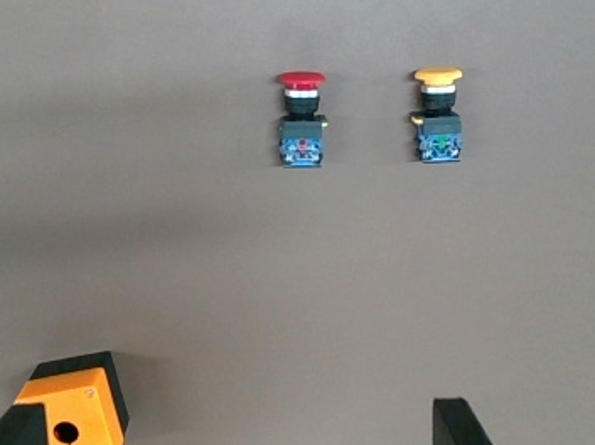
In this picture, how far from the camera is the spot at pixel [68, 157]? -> 55.8 cm
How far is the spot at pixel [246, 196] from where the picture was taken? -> 57.9 cm
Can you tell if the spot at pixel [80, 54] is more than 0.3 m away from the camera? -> yes
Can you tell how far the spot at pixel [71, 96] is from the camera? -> 54.4 cm
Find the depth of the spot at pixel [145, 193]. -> 57.2 cm
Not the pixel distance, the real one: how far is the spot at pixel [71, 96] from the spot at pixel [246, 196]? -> 17.3 cm
